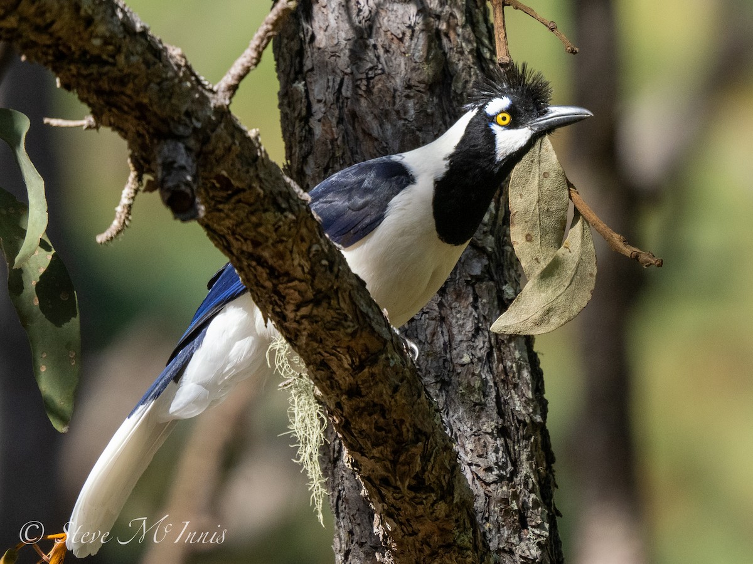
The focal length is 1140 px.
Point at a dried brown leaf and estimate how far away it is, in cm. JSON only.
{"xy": [538, 207], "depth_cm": 54.8}
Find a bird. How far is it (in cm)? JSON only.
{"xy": [375, 244], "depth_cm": 56.7}
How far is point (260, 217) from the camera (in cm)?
41.1
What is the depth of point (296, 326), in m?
0.449
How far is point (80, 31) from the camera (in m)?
0.366
